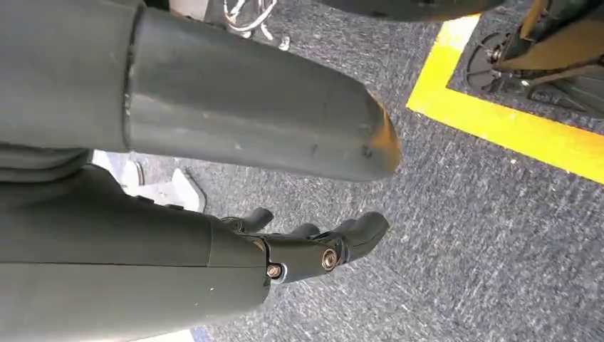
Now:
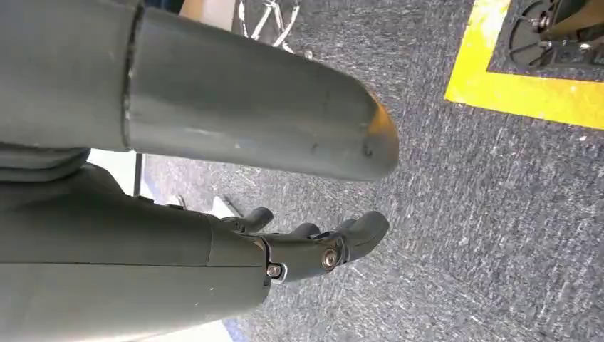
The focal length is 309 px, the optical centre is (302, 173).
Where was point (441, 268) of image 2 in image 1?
[382, 261]
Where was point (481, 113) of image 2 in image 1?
[436, 126]
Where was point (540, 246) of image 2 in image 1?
[466, 250]
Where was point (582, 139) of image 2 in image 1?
[513, 162]
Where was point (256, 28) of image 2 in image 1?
[237, 4]
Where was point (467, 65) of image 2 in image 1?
[430, 78]
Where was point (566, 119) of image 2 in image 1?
[503, 142]
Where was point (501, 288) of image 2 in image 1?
[430, 283]
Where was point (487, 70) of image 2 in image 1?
[447, 86]
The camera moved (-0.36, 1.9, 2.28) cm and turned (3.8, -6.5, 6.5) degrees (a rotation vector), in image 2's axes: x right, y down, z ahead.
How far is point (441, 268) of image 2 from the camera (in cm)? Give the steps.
In image 1: (382, 261)
Lens distortion: small
Without the rotation = (382, 261) rotated by (-3.8, 6.5, -6.5) degrees = (434, 275)
Shift in x = 434 - 441 = -7 px, too small to triangulate
Depth ≈ 56.9 cm
